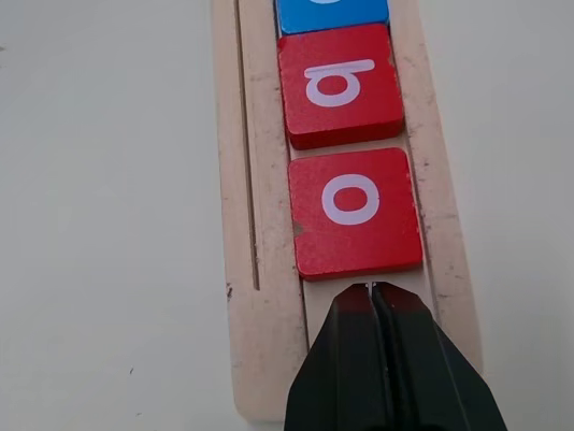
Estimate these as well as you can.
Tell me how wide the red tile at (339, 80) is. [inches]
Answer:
Around 1.2 in, I'd say.
